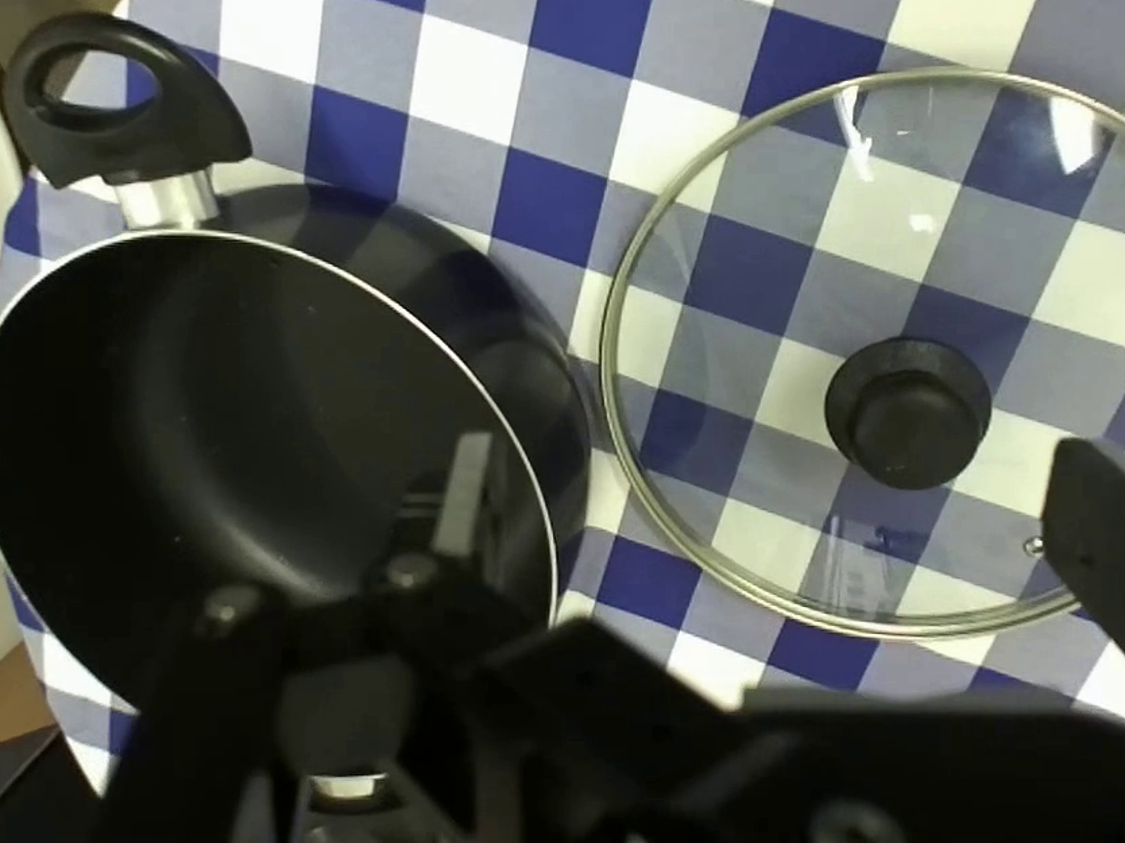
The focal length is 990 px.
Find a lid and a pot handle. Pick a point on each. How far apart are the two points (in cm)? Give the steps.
Lid: pixel (935, 281), depth ~ 38.6 cm
Pot handle: pixel (149, 143), depth ~ 33.8 cm
Offset in the image plane ~ 28.9 cm
Depth offset = 38.6 - 33.8 = 4.8 cm
Total distance = sqrt(offset in the image plane**2 + depth offset**2) = sqrt(28.9**2 + 4.8**2) = 29.3 cm
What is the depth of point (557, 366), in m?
0.41
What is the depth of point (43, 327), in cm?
40.0
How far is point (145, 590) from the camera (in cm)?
47.4
